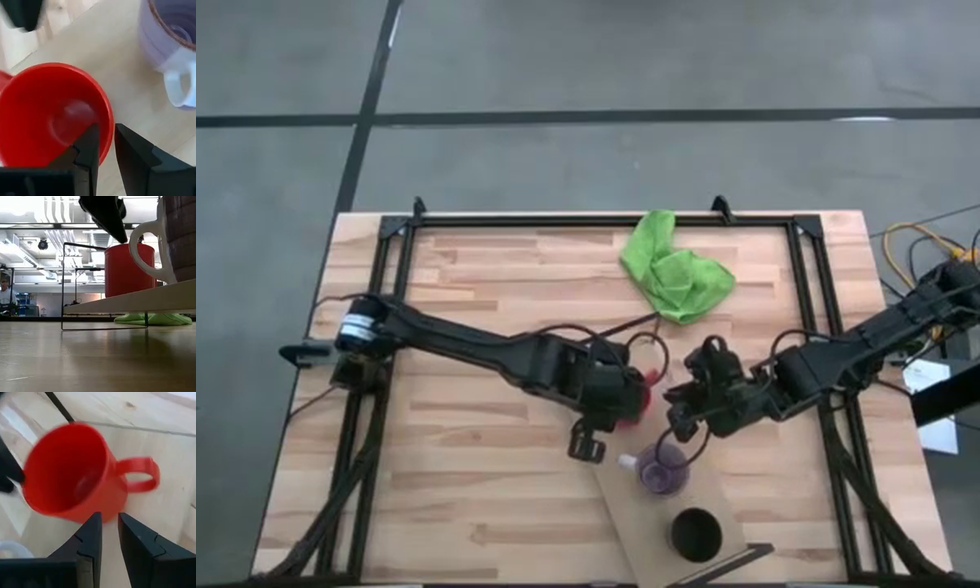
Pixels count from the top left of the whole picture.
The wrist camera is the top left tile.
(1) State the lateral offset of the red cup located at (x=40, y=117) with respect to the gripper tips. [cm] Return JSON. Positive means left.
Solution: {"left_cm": 5.8}
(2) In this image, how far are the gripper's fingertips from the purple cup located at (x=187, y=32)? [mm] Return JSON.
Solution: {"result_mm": 163}
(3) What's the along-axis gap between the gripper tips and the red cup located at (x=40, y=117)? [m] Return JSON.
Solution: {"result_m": 0.055}
